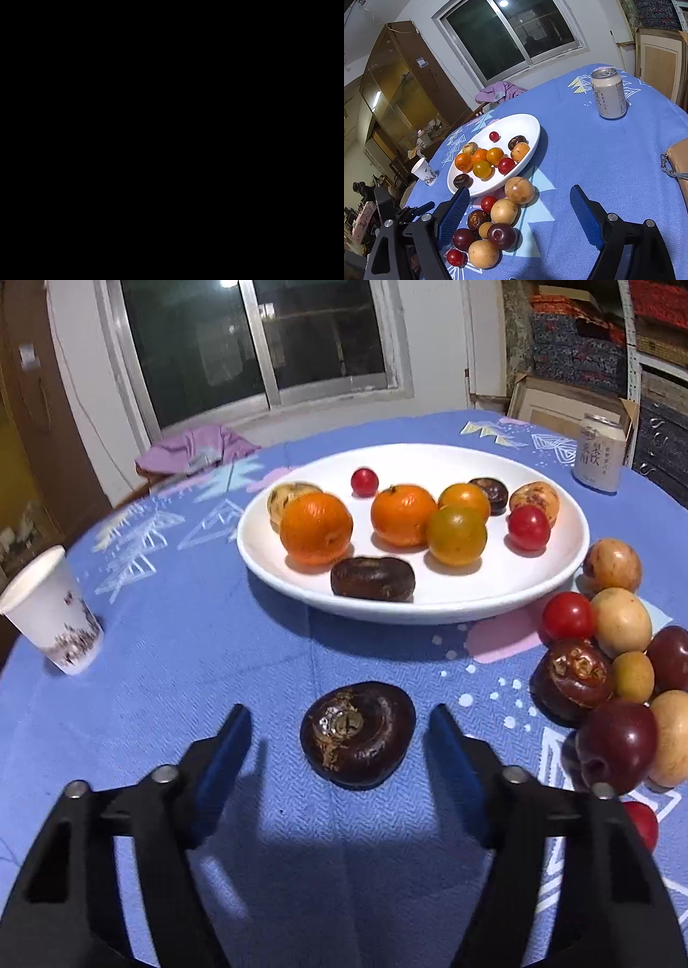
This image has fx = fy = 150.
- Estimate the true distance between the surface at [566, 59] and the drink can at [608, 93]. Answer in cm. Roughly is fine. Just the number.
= 118
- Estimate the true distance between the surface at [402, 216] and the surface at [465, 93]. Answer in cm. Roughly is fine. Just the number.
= 150
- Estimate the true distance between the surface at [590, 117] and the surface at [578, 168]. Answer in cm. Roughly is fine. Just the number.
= 14
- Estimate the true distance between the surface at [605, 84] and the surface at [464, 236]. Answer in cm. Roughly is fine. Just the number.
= 34
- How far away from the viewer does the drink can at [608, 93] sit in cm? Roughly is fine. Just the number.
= 21
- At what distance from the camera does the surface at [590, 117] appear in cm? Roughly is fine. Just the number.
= 29
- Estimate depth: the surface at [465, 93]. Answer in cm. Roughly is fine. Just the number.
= 150
